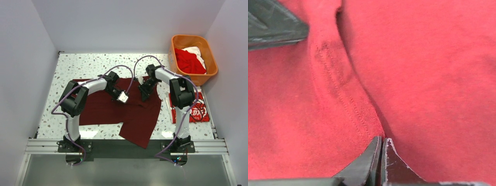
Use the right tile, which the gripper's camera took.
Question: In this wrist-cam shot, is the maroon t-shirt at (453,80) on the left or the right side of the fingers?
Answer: Right, I think.

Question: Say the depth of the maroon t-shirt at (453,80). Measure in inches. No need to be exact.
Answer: Somewhere near 6 inches.

